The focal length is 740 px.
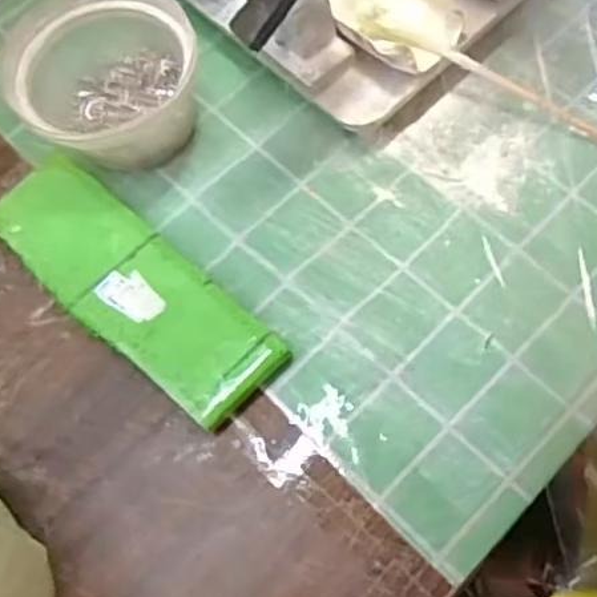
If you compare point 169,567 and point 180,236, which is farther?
point 180,236

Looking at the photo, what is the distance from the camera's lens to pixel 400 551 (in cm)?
33.0

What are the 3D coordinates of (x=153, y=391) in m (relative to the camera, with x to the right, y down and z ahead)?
(-0.070, 0.048, 0.390)

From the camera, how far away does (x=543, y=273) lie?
1.219ft

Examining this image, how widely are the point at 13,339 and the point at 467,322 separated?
237mm

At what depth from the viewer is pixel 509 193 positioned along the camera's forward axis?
396 millimetres

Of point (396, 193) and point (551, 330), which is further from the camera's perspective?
point (396, 193)

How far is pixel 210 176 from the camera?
17.36 inches

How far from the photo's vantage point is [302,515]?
13.68 inches

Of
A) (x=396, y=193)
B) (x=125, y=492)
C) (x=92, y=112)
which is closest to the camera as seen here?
(x=125, y=492)

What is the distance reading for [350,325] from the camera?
1.249ft

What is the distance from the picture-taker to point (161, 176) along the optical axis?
0.443 m

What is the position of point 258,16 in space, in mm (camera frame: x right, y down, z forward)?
(-15, -128, 358)

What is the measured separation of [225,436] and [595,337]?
7.49 inches

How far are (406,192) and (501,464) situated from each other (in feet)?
0.522

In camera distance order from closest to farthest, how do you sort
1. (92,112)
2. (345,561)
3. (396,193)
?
(345,561) → (396,193) → (92,112)

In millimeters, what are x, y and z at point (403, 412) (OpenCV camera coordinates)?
(52, 56, 357)

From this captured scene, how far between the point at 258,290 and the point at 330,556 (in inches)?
5.58

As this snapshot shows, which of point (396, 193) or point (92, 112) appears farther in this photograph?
point (92, 112)

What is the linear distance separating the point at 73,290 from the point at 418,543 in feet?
0.712

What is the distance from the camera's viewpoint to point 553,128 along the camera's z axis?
407 mm

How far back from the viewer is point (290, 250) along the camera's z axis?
409mm

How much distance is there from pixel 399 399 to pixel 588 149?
0.581 feet
